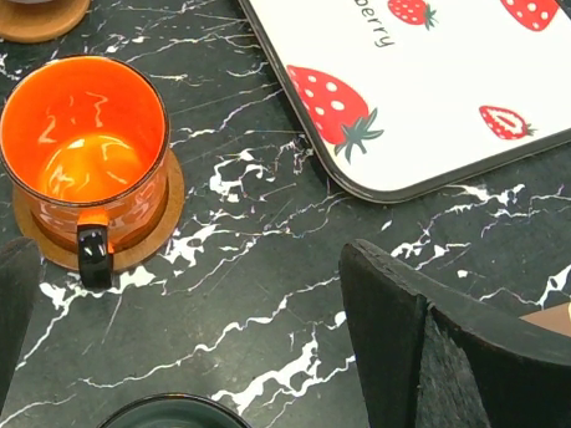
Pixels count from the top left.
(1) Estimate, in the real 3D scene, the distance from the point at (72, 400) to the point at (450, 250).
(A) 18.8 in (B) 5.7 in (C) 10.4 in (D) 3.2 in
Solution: (C) 10.4 in
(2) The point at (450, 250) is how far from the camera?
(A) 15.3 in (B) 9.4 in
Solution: (A) 15.3 in
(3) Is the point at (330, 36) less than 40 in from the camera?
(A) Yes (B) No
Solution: (A) Yes
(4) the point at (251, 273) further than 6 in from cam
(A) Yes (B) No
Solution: (A) Yes
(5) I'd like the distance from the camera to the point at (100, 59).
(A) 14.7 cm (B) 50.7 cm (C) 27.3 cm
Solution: (C) 27.3 cm
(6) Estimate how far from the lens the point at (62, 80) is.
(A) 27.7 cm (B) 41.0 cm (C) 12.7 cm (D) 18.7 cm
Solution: (A) 27.7 cm
